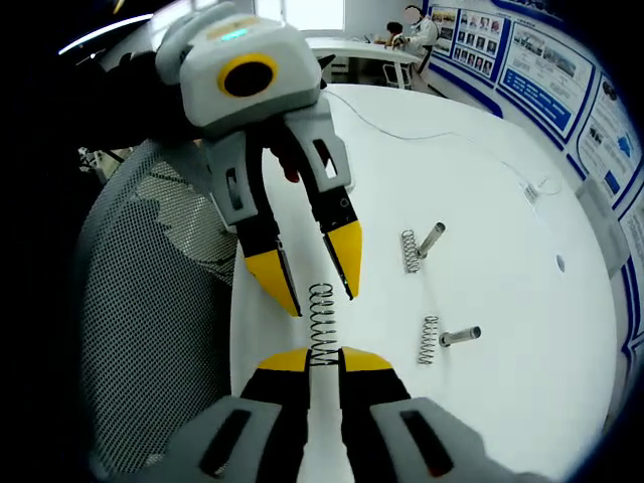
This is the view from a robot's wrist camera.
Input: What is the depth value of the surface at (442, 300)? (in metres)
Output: Approximately 0.212 metres.
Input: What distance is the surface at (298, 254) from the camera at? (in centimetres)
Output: Approximately 24.1 centimetres.
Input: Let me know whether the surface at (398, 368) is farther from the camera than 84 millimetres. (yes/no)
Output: Yes.
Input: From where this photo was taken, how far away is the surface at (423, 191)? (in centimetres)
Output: Approximately 29.2 centimetres.
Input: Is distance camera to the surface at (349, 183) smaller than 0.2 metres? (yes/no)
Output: Yes.
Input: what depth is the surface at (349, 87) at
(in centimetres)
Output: Approximately 53.1 centimetres.
